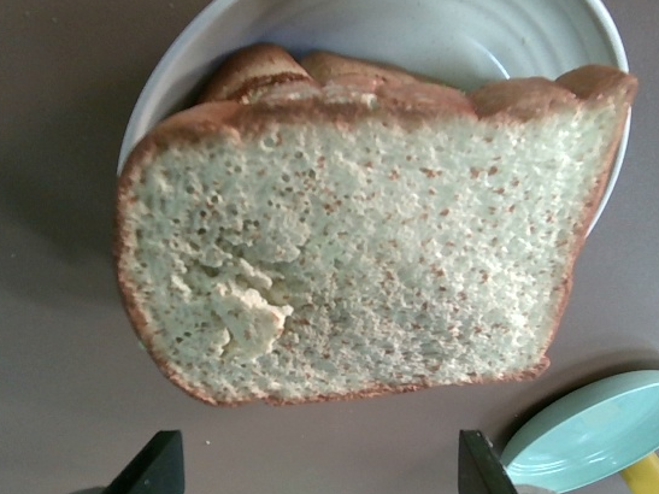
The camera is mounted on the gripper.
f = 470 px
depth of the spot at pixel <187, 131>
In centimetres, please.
roughly 10.7 centimetres
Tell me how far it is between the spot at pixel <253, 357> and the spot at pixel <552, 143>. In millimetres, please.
roughly 103 millimetres
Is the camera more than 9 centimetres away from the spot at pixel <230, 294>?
yes
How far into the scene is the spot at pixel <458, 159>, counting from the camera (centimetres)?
roughly 11.5 centimetres
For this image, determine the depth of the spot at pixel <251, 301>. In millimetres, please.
roughly 132 millimetres
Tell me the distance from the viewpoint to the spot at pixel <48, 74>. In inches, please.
roughly 5.8 inches
